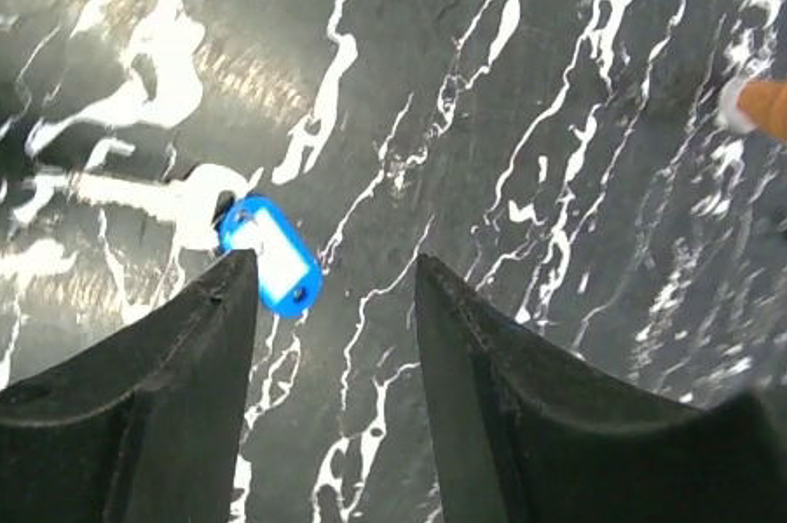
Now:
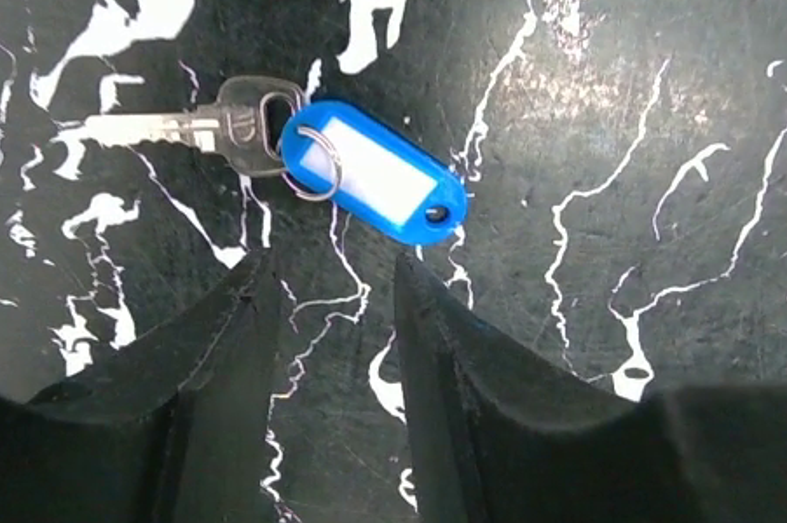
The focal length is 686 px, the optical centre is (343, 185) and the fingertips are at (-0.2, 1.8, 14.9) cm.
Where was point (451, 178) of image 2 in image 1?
[319, 267]
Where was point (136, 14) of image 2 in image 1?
[151, 101]
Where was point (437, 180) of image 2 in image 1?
[307, 269]
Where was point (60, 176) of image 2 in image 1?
[13, 217]
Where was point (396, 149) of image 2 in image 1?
[291, 240]
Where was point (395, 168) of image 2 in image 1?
[286, 254]
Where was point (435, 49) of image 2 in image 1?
[329, 179]
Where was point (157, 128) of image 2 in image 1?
[131, 193]
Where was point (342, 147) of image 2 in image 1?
[267, 231]
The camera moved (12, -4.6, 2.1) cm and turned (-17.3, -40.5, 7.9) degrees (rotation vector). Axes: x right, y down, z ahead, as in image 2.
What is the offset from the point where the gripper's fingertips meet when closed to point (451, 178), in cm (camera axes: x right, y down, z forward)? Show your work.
In image 1: (319, 267)
Lens distortion: small
With the camera's turn undone = (319, 267) rotated by (17.3, 40.5, -7.9) degrees = (894, 3)
Parallax in x = 894 - 451 = 443 px
Pixels from centre = 894 - 343 = 551 px
Depth = (focal length * move right - pixels from centre * move ahead) / parallax = (686 * 12 - 551 * 2.1) / 443 = (8232 - 1157.1) / 443 = 7074.9 / 443 = 16.0 cm
Right of the camera = (x - centre x) * depth / focal length = (451 - 343) * 16.0 / 686 = 2.5 cm
Down from the camera = (y - centre y) * depth / focal length = (178 - 185) * 16.0 / 686 = -0.2 cm
Offset = (right, down, depth) - fingertips = (2.5, -0.2, 16.0) - (-0.2, 1.8, 14.9) = (2.7, -2.0, 1.1) cm
Between the fingers? no
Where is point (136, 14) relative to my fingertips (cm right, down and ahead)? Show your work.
In image 1: (151, 101)
Lens distortion: small
With the camera's turn undone = (151, 101) rotated by (17.3, 40.5, -7.9) degrees = (640, -150)
Parallax in x = 640 - 136 = 504 px
Pixels from centre = 640 - 343 = 297 px
Depth = (focal length * move right - pixels from centre * move ahead) / parallax = (686 * 12 - 297 * 2.1) / 504 = (8232 - 623.7) / 504 = 7608.3 / 504 = 15.1 cm
Right of the camera = (x - centre x) * depth / focal length = (136 - 343) * 15.1 / 686 = -4.6 cm
Down from the camera = (y - centre y) * depth / focal length = (14 - 185) * 15.1 / 686 = -3.8 cm
Offset = (right, down, depth) - fingertips = (-4.6, -3.8, 15.1) - (-0.2, 1.8, 14.9) = (-4.4, -5.6, 0.2) cm
Between the fingers? no
